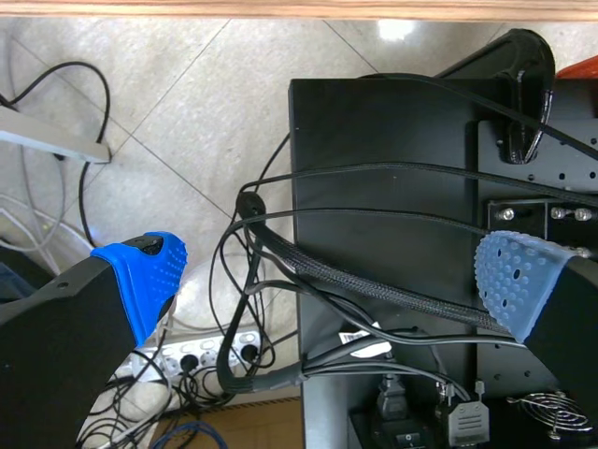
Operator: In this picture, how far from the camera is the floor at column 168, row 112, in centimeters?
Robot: 76.2 centimeters
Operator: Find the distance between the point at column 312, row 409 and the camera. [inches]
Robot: 12.9 inches
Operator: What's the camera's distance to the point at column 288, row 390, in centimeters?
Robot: 84.7 centimeters
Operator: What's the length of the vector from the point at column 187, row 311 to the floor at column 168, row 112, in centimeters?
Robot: 42.5 centimeters
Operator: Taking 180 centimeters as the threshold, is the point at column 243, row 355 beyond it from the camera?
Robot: No
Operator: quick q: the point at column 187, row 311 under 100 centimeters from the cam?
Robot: Yes
